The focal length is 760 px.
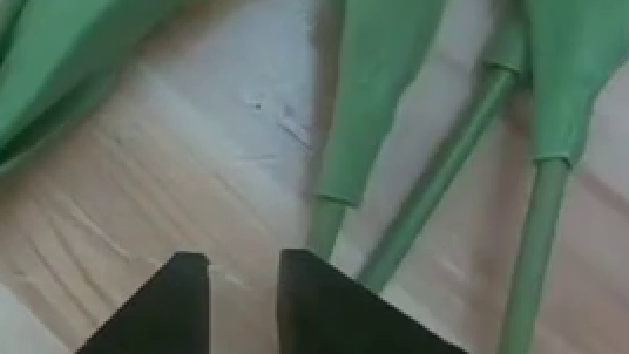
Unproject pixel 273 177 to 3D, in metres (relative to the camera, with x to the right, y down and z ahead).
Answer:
(-0.007, 0.000, 0.128)

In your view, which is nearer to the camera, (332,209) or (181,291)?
(181,291)

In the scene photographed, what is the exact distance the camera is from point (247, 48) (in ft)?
0.43

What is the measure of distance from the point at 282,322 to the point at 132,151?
0.139 ft

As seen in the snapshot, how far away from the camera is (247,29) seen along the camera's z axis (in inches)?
5.12

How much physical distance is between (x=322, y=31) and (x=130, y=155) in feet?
0.13

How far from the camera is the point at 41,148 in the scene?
0.404 feet

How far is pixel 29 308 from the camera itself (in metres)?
0.12

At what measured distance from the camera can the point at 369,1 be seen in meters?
0.12

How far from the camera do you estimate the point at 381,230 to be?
12.8cm

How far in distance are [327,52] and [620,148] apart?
5.0 cm

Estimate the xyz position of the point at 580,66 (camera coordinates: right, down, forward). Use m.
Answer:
(0.040, -0.017, 0.127)

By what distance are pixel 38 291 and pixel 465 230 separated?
0.232 ft

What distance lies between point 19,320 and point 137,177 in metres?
0.03

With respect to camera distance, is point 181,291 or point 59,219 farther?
point 59,219

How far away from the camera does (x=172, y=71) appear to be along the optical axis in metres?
0.13

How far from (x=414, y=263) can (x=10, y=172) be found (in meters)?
0.07

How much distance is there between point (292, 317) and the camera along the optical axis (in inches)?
3.78

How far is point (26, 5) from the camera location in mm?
113

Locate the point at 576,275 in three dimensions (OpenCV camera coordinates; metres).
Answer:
(0.040, 0.015, 0.131)

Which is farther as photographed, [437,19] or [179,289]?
[437,19]
